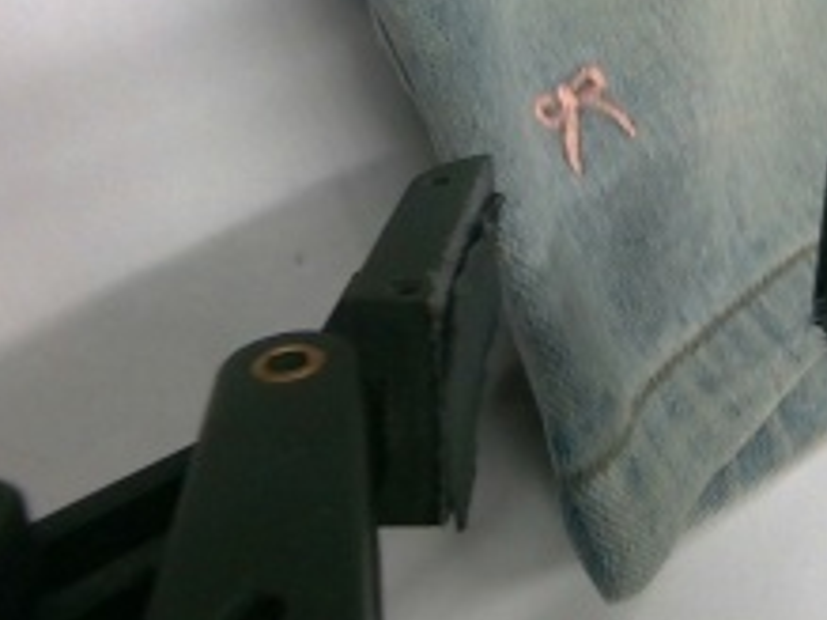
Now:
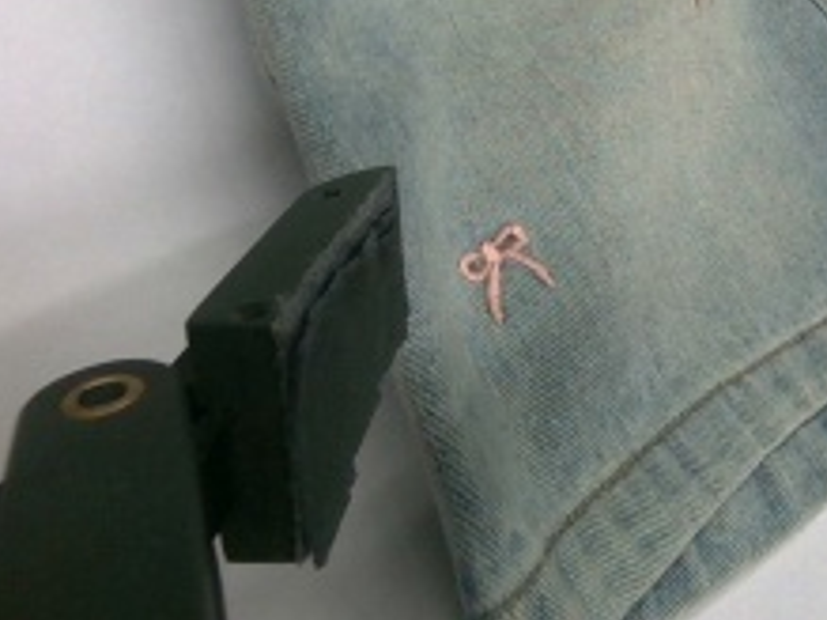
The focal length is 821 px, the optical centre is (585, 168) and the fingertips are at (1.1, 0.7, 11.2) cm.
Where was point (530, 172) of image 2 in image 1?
[608, 9]
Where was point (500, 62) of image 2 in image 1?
out of view
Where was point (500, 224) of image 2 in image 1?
[576, 66]
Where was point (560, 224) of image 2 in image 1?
[642, 68]
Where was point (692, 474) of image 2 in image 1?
[776, 340]
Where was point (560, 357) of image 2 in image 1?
[642, 212]
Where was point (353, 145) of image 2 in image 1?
out of view
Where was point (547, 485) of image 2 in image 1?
[629, 346]
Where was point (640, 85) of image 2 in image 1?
out of view
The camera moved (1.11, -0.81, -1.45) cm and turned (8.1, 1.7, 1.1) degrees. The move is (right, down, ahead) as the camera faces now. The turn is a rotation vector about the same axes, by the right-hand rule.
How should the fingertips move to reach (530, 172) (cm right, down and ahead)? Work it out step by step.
In image 1: (608, 9)
Lens distortion: small
Corrected for the turn = (608, 9) rotated by (-8.1, -1.7, -1.1) degrees = (582, 127)
Shift in x = 582 - 530 = 52 px
Pixels from centre = 582 - 585 = -3 px
Depth = (focal length · move right - pixels from centre · move ahead) / shift = (821 · 1.11 - (-3) · (-1.45)) / 52 = (911.31 - 4.35) / 52 = 906.96 / 52 = 17.4 cm
Right of the camera = (x - centre x) · depth / focal length = (530 - 585) · 17.4 / 821 = -1.2 cm
Down from the camera = (y - centre y) · depth / focal length = (172 - 168) · 17.4 / 821 = 0.1 cm
From the fingertips = (right, down, depth) - fingertips = (-1.2, 0.1, 17.4) - (1.1, 0.7, 11.2) = (-2.3, -0.6, 6.2) cm
If I closed now, would that point be between the fingertips? no
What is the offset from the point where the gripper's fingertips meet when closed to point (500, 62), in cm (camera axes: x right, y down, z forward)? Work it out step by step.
In image 1: out of view, so can't triangulate
Depth by eye ≈ 18.6 cm
Right of the camera = (x - centre x) · depth / focal length = (500 - 585) · 18.6 / 821 = -1.9 cm
Down from the camera = (y - centre y) · depth / focal length = (62 - 168) · 18.6 / 821 = -2.4 cm
From the fingertips = (right, down, depth) - fingertips = (-1.9, -2.4, 18.6) - (1.1, 0.7, 11.2) = (-3.0, -3.1, 7.4) cm
If I closed now, would that point be between the fingertips? no
